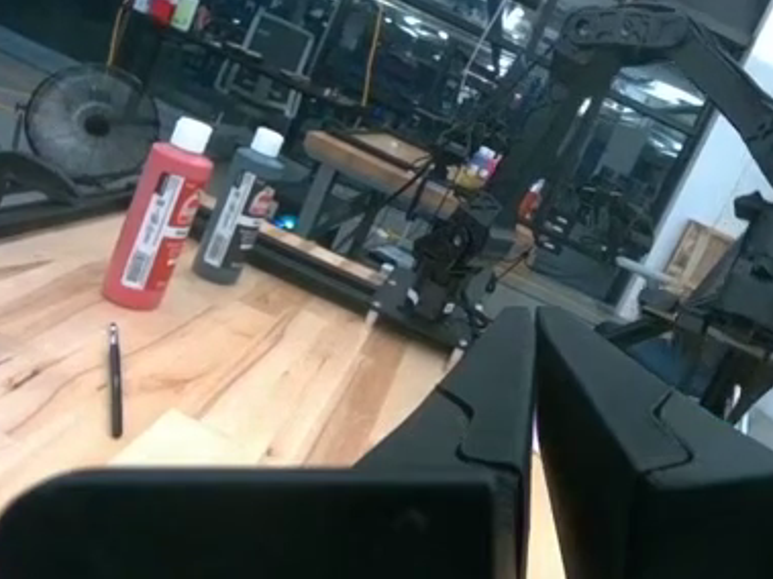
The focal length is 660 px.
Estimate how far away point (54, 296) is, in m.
0.516
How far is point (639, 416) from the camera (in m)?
0.068
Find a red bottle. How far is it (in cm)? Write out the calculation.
Location: (178, 168)
Edge pixels: (127, 306), (196, 120)
Size in pixels = √((196 − 127)² + (306 − 120)²) = 198 px
Real size ≈ 16.6 cm
Distance from the camera = focal length × real size / size in pixels = 660 × 16.6 / 198 = 55.3 cm
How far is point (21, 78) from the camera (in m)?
4.025
